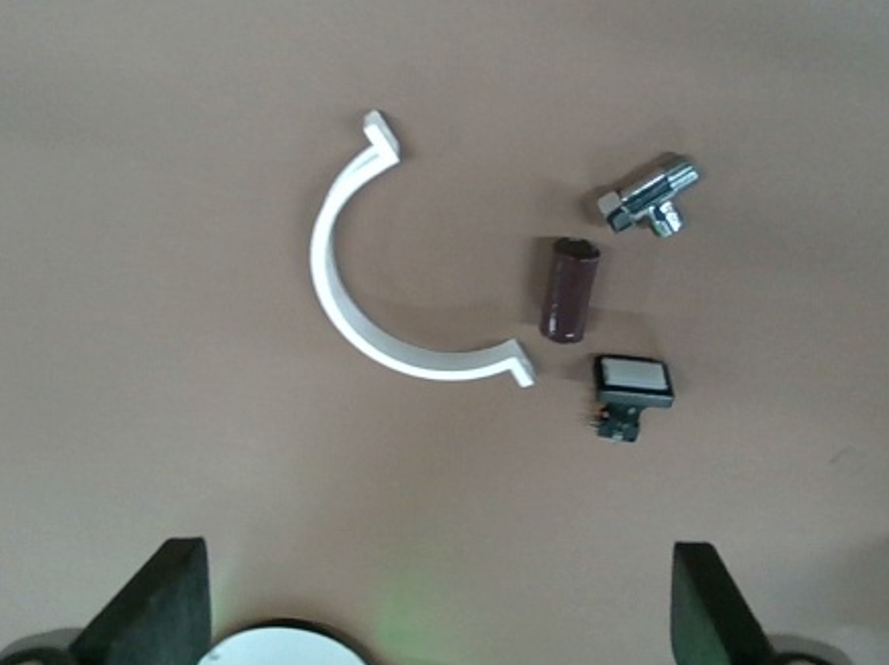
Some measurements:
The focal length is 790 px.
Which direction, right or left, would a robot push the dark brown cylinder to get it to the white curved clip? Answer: left
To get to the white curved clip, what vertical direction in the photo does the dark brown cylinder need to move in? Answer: down
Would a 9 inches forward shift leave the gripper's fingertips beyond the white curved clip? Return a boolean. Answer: false
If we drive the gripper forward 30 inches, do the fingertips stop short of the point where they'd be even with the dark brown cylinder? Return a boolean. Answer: false
